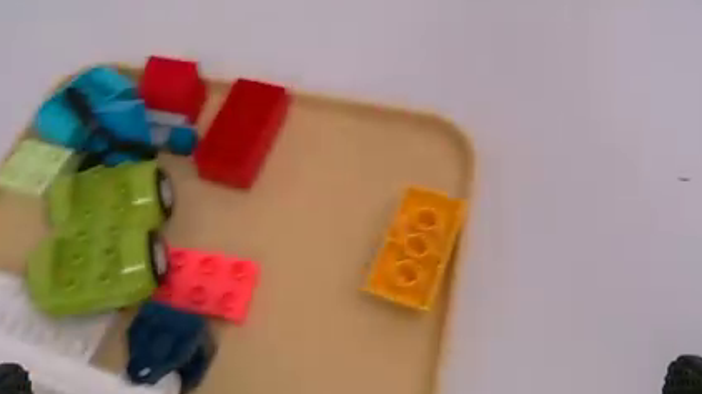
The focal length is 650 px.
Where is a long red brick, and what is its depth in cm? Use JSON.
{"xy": [243, 132], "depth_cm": 36.9}
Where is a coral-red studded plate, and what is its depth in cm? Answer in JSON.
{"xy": [210, 281], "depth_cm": 32.6}
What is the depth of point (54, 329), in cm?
31.0
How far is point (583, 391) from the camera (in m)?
0.299
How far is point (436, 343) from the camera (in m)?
0.313
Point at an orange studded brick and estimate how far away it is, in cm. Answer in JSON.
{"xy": [415, 248], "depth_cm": 32.4}
